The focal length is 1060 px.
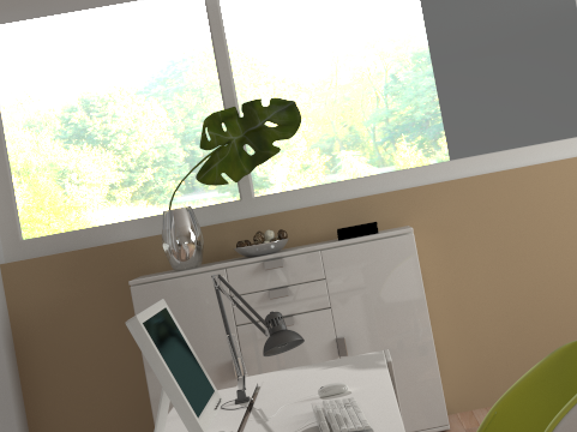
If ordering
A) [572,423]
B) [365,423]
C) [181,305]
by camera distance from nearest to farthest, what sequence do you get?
1. [572,423]
2. [365,423]
3. [181,305]

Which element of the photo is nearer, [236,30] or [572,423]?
[572,423]

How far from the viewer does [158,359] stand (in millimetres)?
3018

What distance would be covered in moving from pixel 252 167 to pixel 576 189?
1854mm

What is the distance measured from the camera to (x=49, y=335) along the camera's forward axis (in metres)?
6.10

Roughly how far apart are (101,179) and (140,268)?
22.4 inches

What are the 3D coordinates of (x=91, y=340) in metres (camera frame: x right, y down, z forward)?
(-1.09, 0.69, 6.09)

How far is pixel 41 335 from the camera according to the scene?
6104 mm

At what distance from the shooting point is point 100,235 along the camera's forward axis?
6162mm

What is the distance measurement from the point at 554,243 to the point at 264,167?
5.66ft

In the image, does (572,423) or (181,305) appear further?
(181,305)

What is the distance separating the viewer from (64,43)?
6166 millimetres

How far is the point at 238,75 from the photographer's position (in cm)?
612

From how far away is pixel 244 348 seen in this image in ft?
18.6

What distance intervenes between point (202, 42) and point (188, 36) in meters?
0.08

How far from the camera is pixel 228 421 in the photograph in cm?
351

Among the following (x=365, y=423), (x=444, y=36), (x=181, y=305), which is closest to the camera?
(x=365, y=423)

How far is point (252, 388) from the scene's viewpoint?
405cm

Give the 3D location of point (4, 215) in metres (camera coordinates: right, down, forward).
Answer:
(-1.60, -0.01, 6.19)

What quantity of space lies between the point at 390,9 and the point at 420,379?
6.96ft

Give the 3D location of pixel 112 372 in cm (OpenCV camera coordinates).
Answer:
(-97, 87, 609)

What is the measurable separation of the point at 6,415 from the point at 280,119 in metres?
2.16

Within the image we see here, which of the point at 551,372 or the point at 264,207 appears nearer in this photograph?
the point at 551,372
